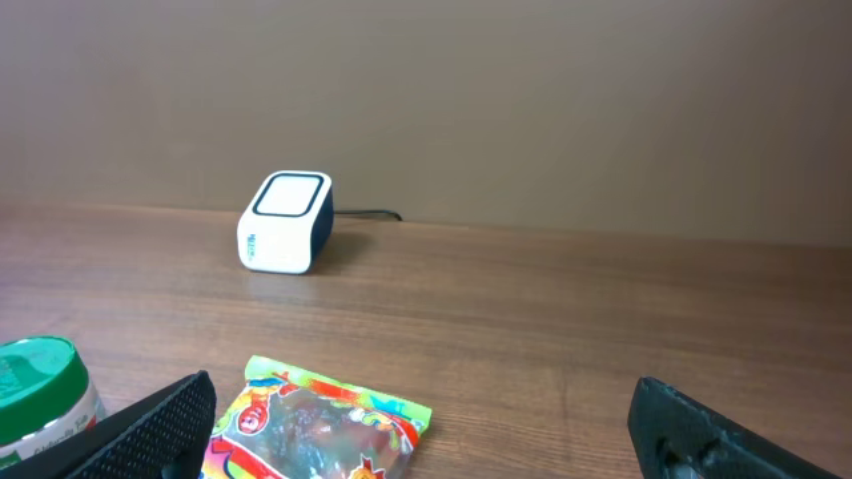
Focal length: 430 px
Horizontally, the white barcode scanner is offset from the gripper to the left.
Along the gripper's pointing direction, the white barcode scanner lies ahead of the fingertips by 38.4 centimetres.
